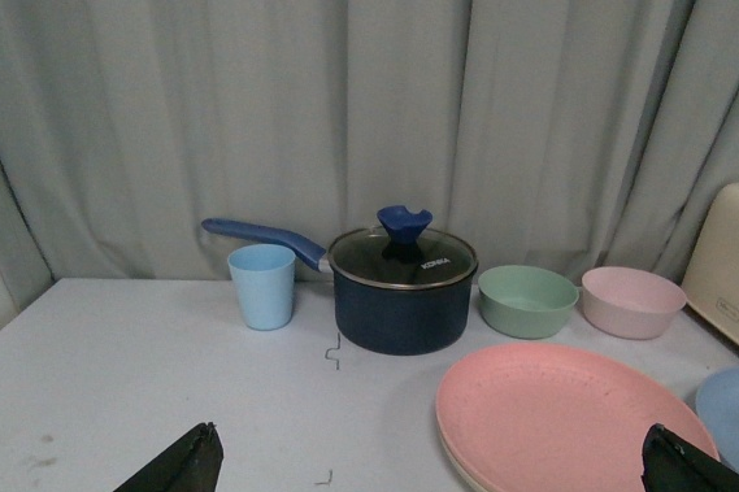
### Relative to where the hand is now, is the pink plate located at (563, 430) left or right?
right

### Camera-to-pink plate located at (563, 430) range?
46.2 centimeters

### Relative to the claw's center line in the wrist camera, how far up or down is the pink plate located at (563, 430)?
24.8 centimeters down

